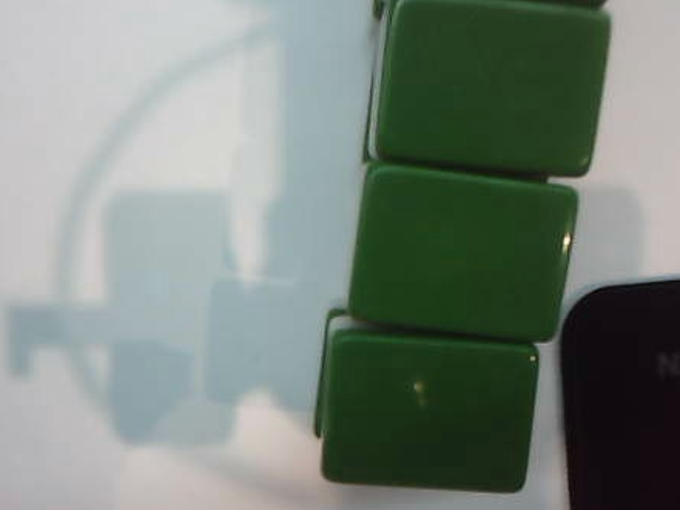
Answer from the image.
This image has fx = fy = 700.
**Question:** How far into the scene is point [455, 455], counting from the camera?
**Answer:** 144 millimetres

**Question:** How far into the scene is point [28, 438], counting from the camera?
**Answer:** 186 millimetres

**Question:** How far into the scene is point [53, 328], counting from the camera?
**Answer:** 184 millimetres

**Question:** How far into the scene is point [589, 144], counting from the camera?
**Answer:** 140 millimetres

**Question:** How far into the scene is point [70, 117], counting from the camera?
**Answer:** 181 millimetres

